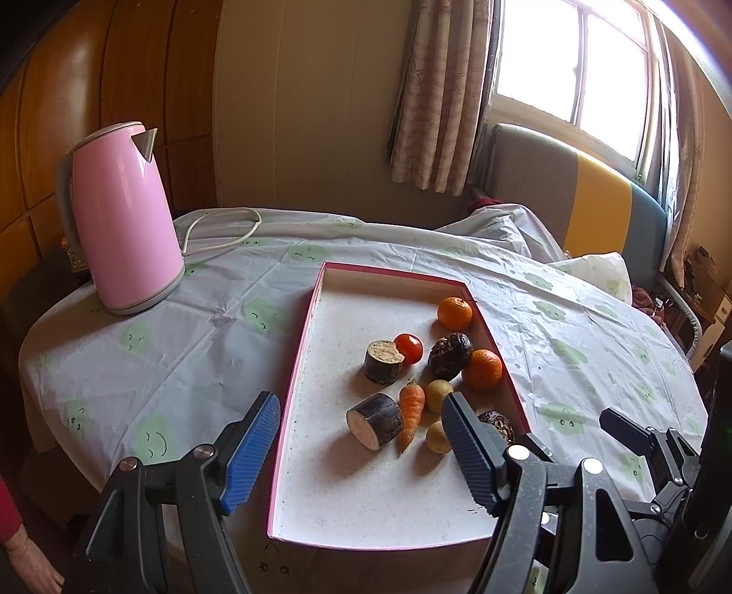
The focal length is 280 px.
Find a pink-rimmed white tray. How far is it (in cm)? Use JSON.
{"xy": [339, 494], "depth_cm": 16.4}
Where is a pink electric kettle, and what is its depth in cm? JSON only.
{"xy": [126, 261], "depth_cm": 24.9}
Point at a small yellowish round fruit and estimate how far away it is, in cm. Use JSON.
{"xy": [435, 438], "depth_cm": 18.6}
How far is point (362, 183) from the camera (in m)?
1.27
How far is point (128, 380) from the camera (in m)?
0.21
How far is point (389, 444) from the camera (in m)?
0.20
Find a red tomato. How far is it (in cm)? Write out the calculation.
Position in the image: (407, 345)
Endpoints: (402, 333), (417, 361)
Size in pixels = sqrt((417 - 402)^2 + (361 - 333)^2) = 32 px
Real size: about 3.0 cm
Depth = focal length * real size / size in pixels = 280 * 3.0 / 32 = 26.2 cm
